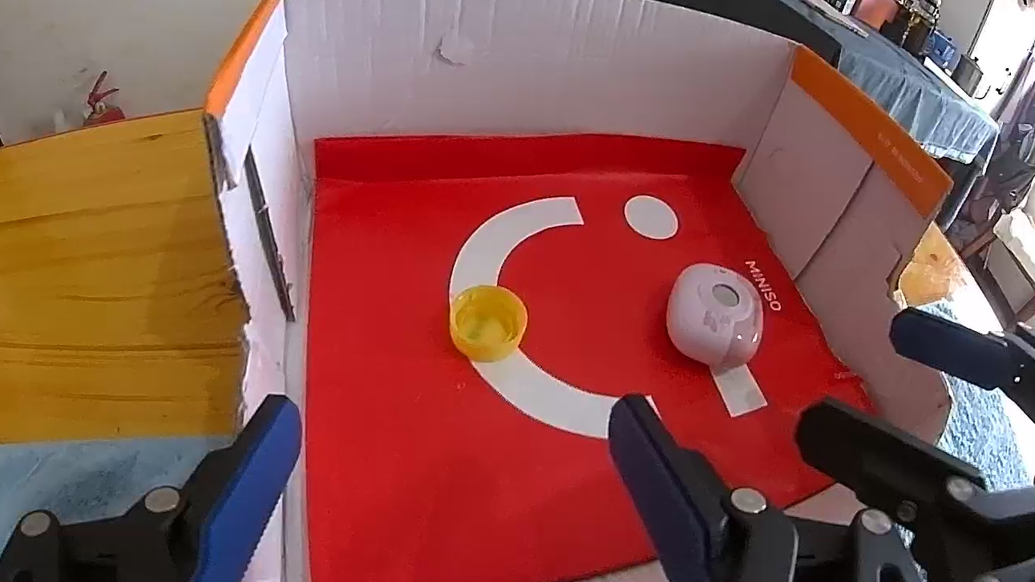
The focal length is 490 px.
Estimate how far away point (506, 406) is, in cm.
17.9
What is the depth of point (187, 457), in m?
0.154
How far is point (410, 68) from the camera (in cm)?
21.3
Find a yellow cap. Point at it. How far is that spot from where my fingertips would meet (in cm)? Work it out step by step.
Where the fingertips would meet: at (453, 399), depth ≈ 13.1 cm
Yellow cap: at (487, 323), depth ≈ 19.8 cm
Forward = object depth - fingertip depth = 19.8 - 13.1 = 6.7 cm
Right of the fingertips ≈ 1.4 cm
Down from the fingertips ≈ -1.4 cm
Distance = √(forward² + right² + down²) = √(6.7² + 1.4² + (-1.4)²) = 7.0 cm
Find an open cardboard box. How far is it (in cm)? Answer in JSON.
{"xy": [534, 61], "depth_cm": 22.0}
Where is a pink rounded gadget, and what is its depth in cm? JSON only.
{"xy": [716, 313], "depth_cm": 18.6}
